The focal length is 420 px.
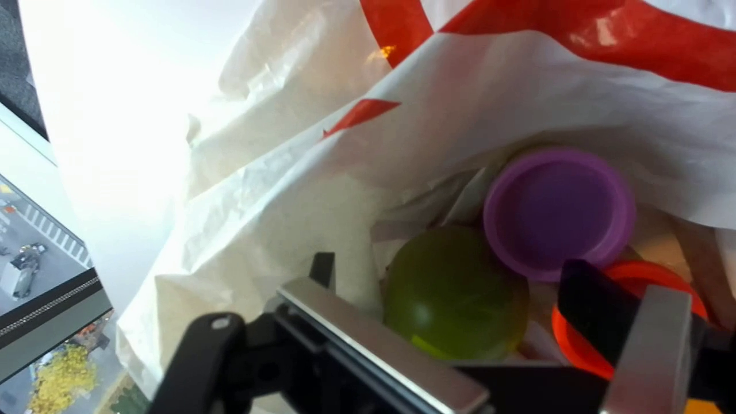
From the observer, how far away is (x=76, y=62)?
243 millimetres

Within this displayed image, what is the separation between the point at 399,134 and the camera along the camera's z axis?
0.14 metres

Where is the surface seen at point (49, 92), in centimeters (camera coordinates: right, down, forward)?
(-19.4, -7.0, 25.5)

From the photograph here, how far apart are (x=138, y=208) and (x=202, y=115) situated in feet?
0.38

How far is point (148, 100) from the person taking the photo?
238 mm

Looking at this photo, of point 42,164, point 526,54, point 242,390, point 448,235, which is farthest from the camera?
point 42,164

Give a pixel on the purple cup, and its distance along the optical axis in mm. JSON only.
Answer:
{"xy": [558, 212], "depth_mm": 153}

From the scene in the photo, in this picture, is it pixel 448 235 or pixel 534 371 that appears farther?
pixel 448 235

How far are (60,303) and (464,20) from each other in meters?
1.05

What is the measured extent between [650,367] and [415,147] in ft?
0.32

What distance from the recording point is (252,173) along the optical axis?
0.493 feet

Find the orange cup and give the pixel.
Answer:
(581, 348)

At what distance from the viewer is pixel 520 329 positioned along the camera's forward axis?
168mm

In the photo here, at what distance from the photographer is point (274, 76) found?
0.567ft

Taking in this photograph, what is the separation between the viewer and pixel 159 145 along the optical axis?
0.25 m

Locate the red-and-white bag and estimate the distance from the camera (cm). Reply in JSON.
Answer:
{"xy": [518, 85], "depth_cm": 14.9}

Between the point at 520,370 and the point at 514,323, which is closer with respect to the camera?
the point at 520,370

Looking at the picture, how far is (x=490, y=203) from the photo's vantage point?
15.7 centimetres

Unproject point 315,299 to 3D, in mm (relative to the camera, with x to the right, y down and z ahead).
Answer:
(-14, 24, 110)

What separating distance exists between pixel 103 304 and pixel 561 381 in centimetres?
121.6
